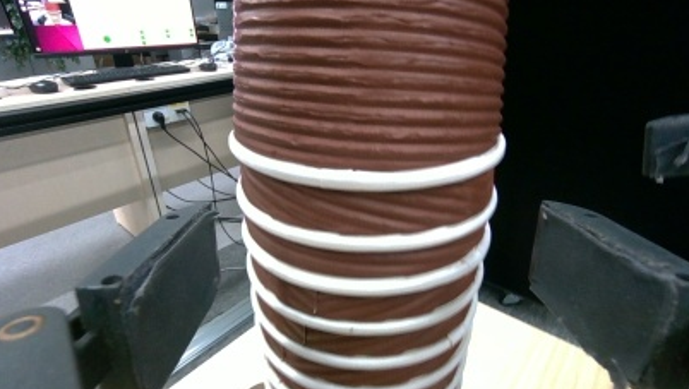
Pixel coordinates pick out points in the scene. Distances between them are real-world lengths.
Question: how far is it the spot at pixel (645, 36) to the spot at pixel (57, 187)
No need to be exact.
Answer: About 166 cm

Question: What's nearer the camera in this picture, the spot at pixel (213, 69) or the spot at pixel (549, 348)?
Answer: The spot at pixel (549, 348)

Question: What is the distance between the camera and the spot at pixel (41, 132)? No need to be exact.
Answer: About 114 cm

